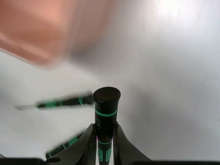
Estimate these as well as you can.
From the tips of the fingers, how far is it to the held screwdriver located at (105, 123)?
2.2 centimeters

